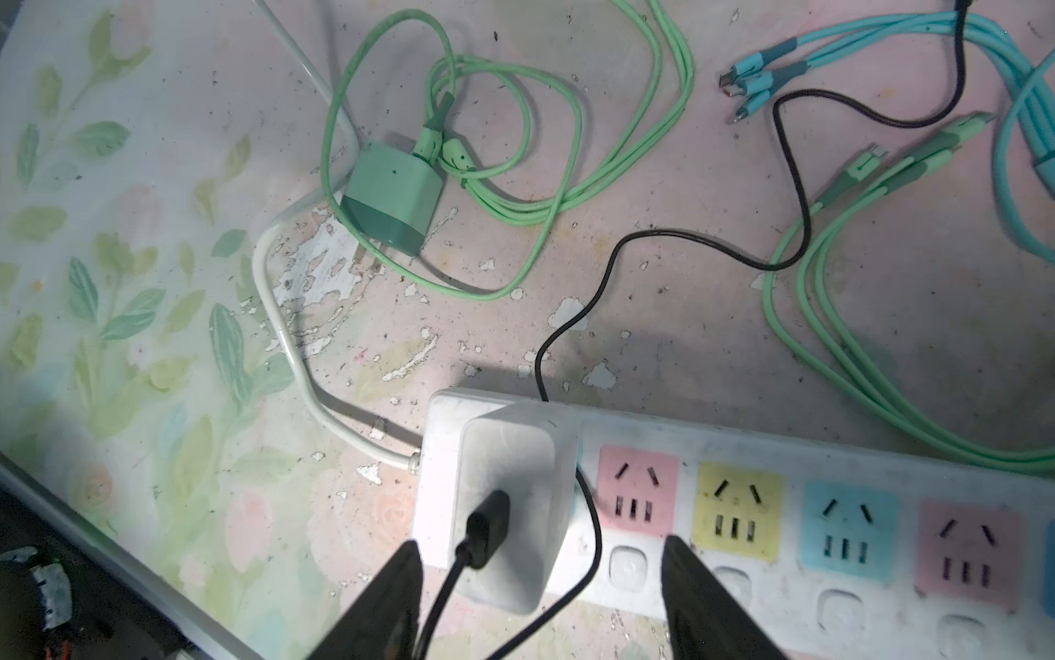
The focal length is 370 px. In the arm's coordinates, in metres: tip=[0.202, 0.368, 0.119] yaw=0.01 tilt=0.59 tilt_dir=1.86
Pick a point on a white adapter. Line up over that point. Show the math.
White adapter: at (518, 452)
Spot straight below the gripper: (543, 531)
Gap right in the picture ≈ -0.008 m
Gap up in the picture ≈ 0.021 m
Picture right, in the arm's axes = (cos(yaw), sin(yaw)) = (cos(0.01), sin(0.01)) = (1.000, 0.010)
Picture up, in the arm's axes = (-sin(yaw), cos(yaw)) = (-0.010, 1.000)
Move = gap right × picture right + gap up × picture up = -0.008 × (1.000, 0.010) + 0.021 × (-0.010, 1.000) = (-0.008, 0.021) m
Target = tip + move = (0.202, 0.368) + (-0.008, 0.021) = (0.194, 0.389) m
Distance to move = √((-0.008)² + 0.021²) = 0.022 m
Lined up to begin with (within 0.02 m)? 0.022 ≥ 0.02, so no
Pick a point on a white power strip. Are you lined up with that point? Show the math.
White power strip: at (881, 555)
Spot straight below the gripper: (543, 531)
Gap right in the picture ≈ 0.126 m
Gap up in the picture ≈ -0.024 m
Picture right, in the arm's axes = (cos(yaw), sin(yaw)) = (cos(0.01), sin(0.01)) = (1.000, 0.010)
Picture up, in the arm's axes = (-sin(yaw), cos(yaw)) = (-0.010, 1.000)
Move = gap right × picture right + gap up × picture up = 0.126 × (1.000, 0.010) + (-0.024) × (-0.010, 1.000) = (0.126, -0.023) m
Target = tip + move = (0.202, 0.368) + (0.126, -0.023) = (0.328, 0.345) m
Distance to move = √(0.126² + (-0.023)²) = 0.128 m
Lined up (within 0.02 m)? 0.128 ≥ 0.02, so no
